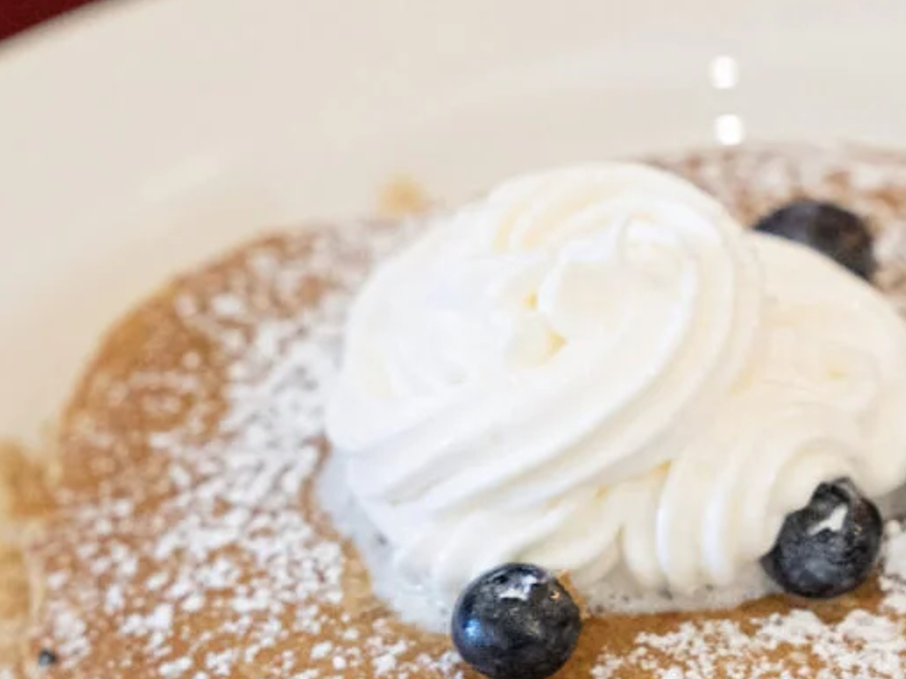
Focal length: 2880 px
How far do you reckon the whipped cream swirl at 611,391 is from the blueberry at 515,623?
Approximately 0.031 metres.
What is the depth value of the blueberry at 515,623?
Approximately 0.325 metres.
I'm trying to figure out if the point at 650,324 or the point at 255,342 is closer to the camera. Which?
The point at 650,324.
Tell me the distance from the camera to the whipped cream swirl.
Approximately 0.334 metres.
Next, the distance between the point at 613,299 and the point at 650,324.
Approximately 0.006 metres.
